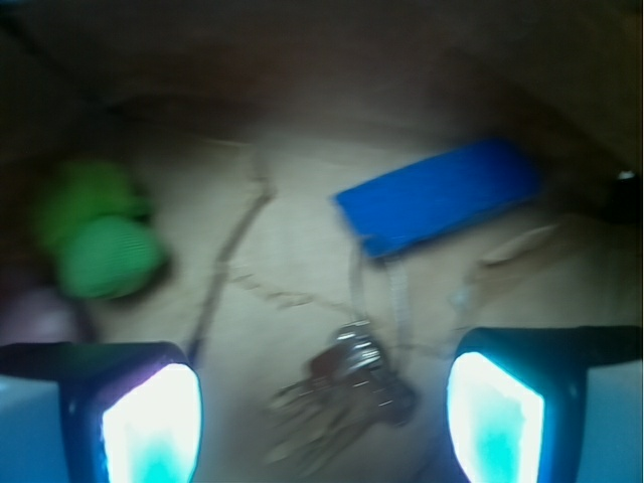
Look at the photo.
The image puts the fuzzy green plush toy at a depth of 12 cm.
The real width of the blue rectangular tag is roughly 3 cm.
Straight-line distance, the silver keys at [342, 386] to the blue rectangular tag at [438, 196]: 8 cm.
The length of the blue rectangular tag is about 7 cm.
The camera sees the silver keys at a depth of 13 cm.
